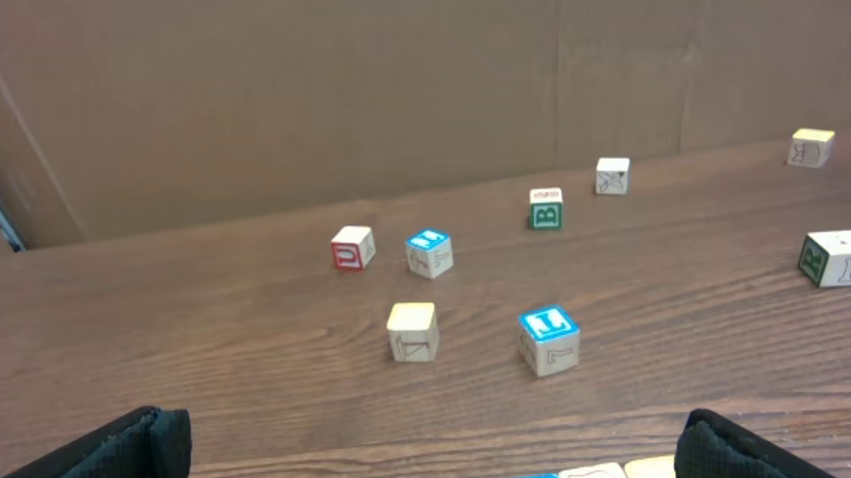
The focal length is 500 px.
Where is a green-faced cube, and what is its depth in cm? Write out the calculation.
Pixel: (545, 197)
Opposite edges: (546, 189), (546, 228)
Span in the image = 228 - 189 = 39 px
Physical span ≈ 3.6 cm
Depth = focal length · physical span / span in the image = 500 · 3.6 / 39 = 46.2 cm
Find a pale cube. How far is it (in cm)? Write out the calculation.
Pixel: (413, 325)
Opposite edges: (412, 303), (412, 360)
Span in the image = 360 - 303 = 57 px
Physical span ≈ 3.9 cm
Depth = focal length · physical span / span in the image = 500 · 3.9 / 57 = 34.2 cm
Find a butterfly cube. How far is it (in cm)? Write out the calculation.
Pixel: (430, 245)
Opposite edges: (430, 229), (430, 277)
Span in the image = 277 - 229 = 48 px
Physical span ≈ 4.2 cm
Depth = focal length · physical span / span in the image = 500 · 4.2 / 48 = 43.8 cm
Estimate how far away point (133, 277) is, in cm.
52.7
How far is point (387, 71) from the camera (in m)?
0.549
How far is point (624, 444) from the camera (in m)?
0.268
